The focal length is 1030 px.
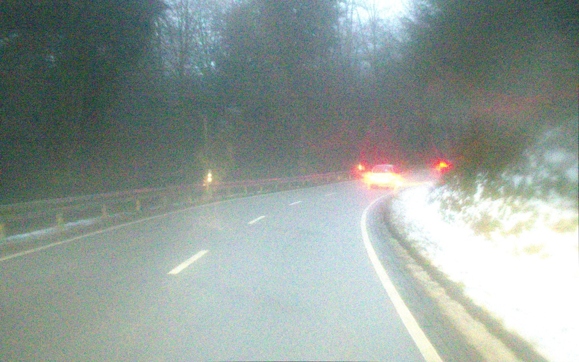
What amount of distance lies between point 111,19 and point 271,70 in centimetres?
3071

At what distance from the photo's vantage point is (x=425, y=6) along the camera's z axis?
53.8 meters

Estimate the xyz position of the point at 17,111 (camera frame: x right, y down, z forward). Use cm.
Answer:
(-749, -180, 2862)

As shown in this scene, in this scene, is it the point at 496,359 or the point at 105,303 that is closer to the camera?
the point at 496,359

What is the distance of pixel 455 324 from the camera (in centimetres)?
1022

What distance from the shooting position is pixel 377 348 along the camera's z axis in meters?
8.87

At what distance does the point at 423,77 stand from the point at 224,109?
43.5 feet

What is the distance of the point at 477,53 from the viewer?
137 feet

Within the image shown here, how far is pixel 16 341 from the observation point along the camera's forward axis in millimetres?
8732

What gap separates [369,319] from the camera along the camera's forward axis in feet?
34.7

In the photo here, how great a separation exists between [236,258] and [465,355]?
836cm

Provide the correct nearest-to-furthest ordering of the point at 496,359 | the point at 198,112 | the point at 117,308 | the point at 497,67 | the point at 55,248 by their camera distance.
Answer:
the point at 496,359 → the point at 117,308 → the point at 55,248 → the point at 497,67 → the point at 198,112

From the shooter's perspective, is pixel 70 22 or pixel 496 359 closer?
pixel 496 359

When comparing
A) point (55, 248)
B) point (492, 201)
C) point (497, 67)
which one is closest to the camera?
point (55, 248)

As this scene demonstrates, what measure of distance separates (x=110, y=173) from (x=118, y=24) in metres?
7.80

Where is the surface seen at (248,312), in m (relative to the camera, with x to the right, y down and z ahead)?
(-0.42, 1.42, 10.91)

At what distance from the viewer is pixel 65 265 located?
15071 mm

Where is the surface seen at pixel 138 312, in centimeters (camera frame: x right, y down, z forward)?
(-150, 135, 1040)

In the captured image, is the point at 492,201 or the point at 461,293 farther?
the point at 492,201

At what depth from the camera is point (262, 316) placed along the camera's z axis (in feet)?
35.1

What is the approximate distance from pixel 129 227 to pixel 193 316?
46.7 feet

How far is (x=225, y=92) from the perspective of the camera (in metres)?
57.9

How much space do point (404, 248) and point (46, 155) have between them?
19.3 meters
